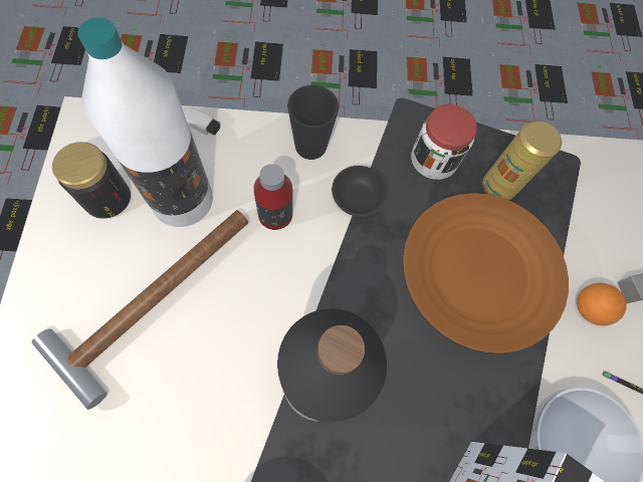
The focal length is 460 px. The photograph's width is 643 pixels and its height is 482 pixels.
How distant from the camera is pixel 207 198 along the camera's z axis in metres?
0.64

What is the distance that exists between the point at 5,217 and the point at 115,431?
138.9 cm

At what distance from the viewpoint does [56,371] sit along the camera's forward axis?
55.7 centimetres

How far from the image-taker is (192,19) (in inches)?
77.82

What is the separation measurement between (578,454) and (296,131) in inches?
21.52

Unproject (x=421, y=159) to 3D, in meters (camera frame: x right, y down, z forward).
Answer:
(0.145, -0.119, 0.673)

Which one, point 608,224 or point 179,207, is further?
point 608,224

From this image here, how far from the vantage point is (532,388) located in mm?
600

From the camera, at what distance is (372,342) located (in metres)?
0.35

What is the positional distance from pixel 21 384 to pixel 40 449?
0.272 feet

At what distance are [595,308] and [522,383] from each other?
133 mm

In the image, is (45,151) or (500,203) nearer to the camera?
(500,203)

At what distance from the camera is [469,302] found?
63.3cm

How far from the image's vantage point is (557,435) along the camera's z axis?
578 mm

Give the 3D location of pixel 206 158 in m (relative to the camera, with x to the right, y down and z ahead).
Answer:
(-0.173, -0.125, 0.698)

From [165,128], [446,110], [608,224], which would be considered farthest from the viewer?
[608,224]

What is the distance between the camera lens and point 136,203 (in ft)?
2.18
